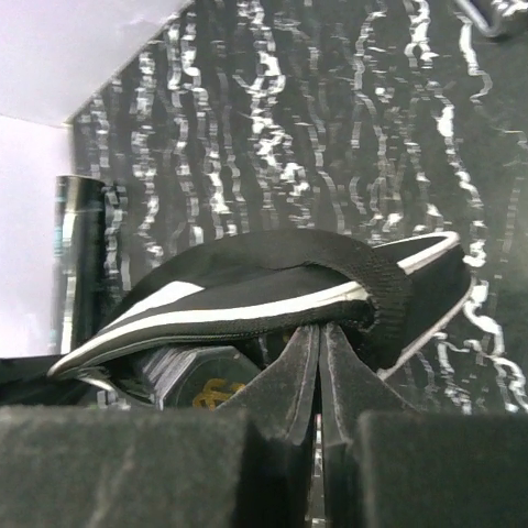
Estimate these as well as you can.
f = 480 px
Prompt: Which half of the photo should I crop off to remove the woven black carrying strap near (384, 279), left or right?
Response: right

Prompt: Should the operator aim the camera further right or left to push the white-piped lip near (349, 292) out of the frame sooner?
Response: left

